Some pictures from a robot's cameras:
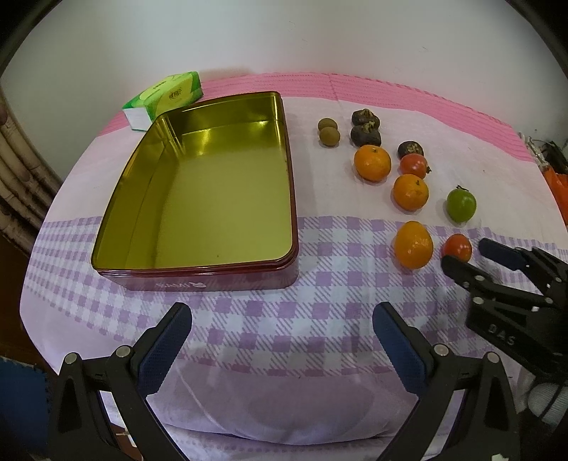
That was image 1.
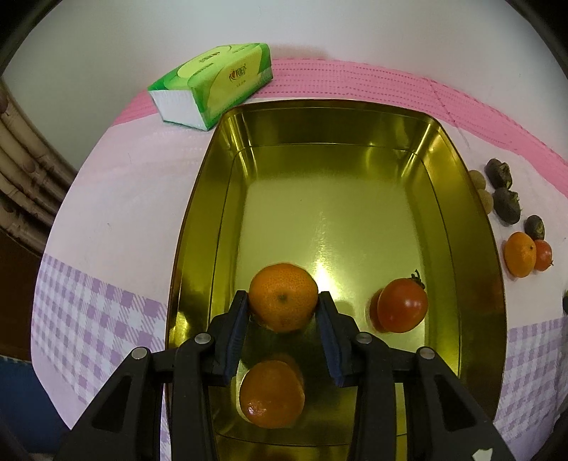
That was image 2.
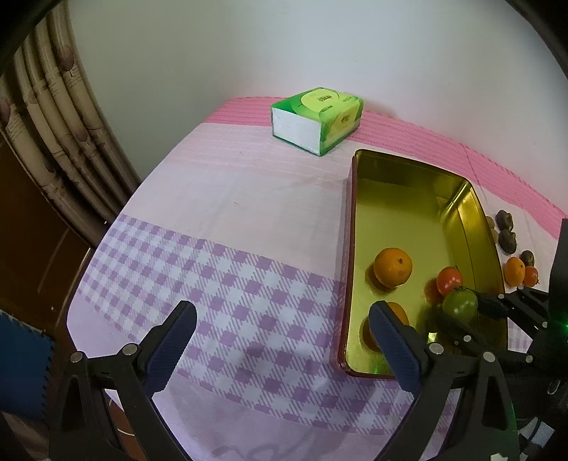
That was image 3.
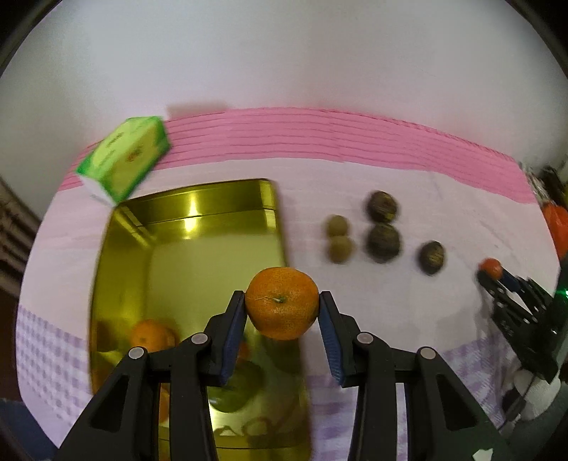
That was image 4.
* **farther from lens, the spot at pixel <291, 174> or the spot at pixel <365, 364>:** the spot at pixel <291, 174>
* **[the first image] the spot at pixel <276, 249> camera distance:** 0.18 m
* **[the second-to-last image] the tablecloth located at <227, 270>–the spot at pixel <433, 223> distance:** 0.25 m
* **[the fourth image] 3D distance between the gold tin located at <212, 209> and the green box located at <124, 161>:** 0.15 m
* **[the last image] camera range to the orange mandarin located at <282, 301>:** 0.10 m
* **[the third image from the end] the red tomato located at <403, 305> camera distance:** 0.10 m
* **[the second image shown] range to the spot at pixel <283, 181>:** 0.17 m
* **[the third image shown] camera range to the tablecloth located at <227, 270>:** 0.21 m
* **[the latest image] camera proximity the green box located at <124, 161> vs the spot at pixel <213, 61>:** the green box located at <124, 161>
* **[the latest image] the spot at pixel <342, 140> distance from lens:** 0.29 m
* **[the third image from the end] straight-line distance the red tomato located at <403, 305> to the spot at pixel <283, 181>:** 0.12 m
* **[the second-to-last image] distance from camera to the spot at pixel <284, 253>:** 0.22 m
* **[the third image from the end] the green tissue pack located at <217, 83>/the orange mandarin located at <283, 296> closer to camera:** the orange mandarin
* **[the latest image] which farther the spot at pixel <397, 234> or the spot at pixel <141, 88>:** the spot at pixel <141, 88>
